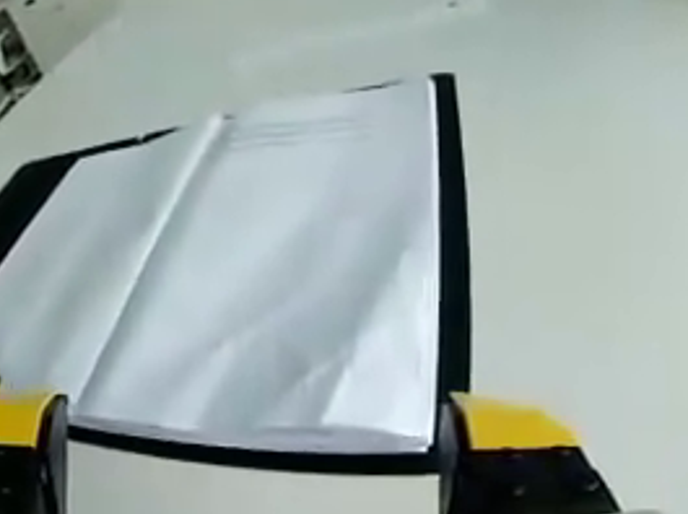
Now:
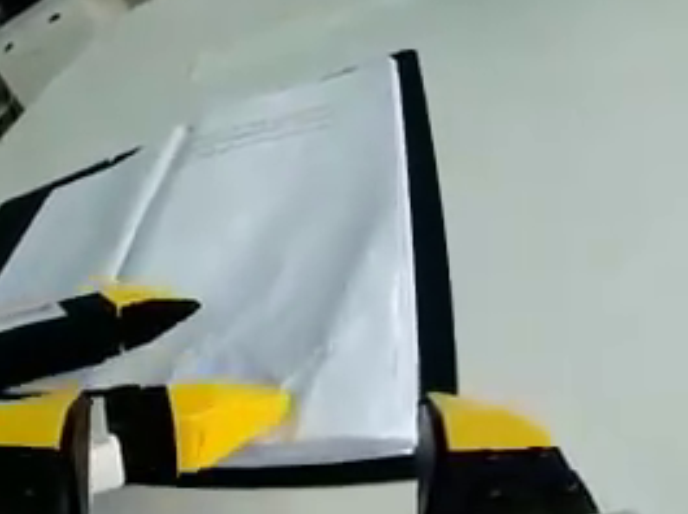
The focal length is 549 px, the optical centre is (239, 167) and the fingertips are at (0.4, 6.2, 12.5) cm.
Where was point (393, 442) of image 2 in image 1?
[411, 439]
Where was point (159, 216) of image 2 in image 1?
[195, 202]
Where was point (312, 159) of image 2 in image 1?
[349, 166]
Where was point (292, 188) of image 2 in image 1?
[327, 191]
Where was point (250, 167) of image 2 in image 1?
[287, 166]
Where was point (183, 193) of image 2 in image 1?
[219, 183]
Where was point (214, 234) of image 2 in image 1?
[249, 226]
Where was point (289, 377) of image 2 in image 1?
[315, 370]
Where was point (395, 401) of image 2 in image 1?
[416, 399]
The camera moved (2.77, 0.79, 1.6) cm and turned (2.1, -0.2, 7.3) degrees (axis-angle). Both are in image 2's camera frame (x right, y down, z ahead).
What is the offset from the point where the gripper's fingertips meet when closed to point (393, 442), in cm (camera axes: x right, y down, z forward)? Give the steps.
Same point in image 1: (411, 439)
Lens distortion: too large to triangulate
Depth by eye ≈ 17.1 cm
Right of the camera ≈ 5.4 cm
Down from the camera ≈ 9.7 cm
From the fingertips = (right, down, depth) - fingertips = (5.4, 9.7, 17.1) - (0.4, 6.2, 12.5) = (5.0, 3.5, 4.6) cm
Between the fingers? no
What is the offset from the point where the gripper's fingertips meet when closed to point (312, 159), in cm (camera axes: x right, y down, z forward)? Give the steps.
Same point in image 1: (349, 166)
Lens distortion: small
Corrected for the turn = (349, 166) rotated by (-2.1, 0.2, -7.3) degrees = (351, 172)
Parallax in x = 351 - 312 = 39 px
Pixels from centre = 351 - 239 = 112 px
Depth = (focal length · move right - pixels from centre · move ahead) / parallax = (549 · 2.77 - 112 · 1.6) / 39 = (1520.73 - 179.2) / 39 = 1341.53 / 39 = 34.4 cm
Right of the camera = (x - centre x) · depth / focal length = (312 - 239) · 34.4 / 549 = 4.6 cm
Down from the camera = (y - centre y) · depth / focal length = (159 - 167) · 34.4 / 549 = -0.5 cm
From the fingertips = (right, down, depth) - fingertips = (4.6, -0.5, 34.4) - (0.4, 6.2, 12.5) = (4.2, -6.7, 21.9) cm
Between the fingers? no
